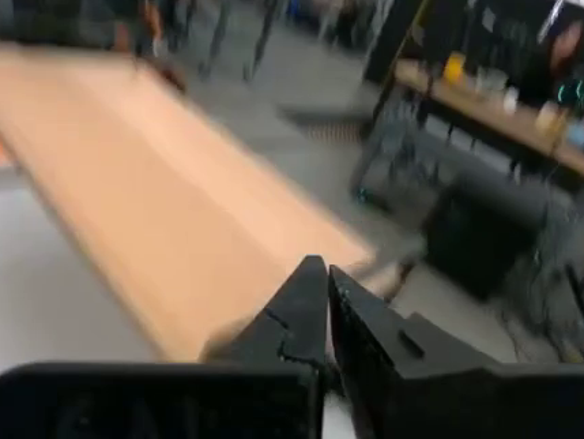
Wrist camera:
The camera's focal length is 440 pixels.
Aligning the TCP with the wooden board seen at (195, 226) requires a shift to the left.
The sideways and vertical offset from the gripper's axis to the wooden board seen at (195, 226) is 6.5 cm to the left and 6.6 cm down.
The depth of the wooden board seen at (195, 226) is 29.0 cm.
